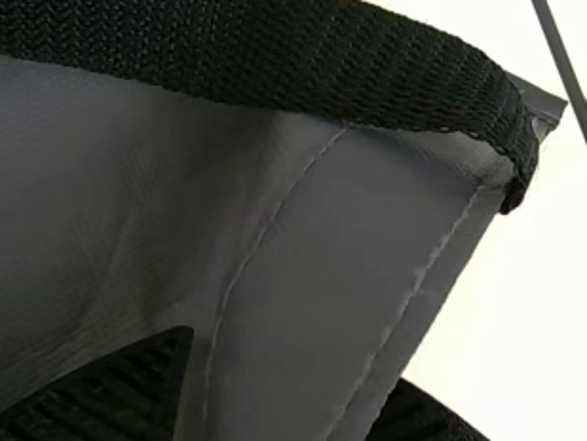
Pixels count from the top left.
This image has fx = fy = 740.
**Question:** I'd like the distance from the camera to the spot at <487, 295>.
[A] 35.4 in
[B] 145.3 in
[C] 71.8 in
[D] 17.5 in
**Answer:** D

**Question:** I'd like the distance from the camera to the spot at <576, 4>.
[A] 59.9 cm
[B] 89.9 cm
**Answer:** A

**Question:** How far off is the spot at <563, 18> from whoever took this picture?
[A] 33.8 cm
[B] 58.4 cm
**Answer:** B

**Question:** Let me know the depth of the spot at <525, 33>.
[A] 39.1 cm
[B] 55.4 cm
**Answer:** B

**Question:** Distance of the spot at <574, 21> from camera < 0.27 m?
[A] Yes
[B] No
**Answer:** B

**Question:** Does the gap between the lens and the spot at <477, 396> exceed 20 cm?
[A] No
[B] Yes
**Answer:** B

